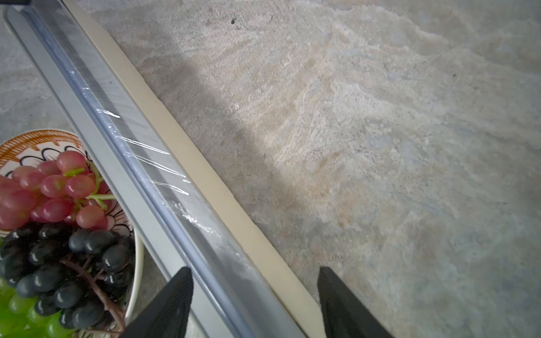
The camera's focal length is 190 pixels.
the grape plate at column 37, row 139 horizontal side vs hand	left
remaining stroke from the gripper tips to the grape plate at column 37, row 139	4.1 in
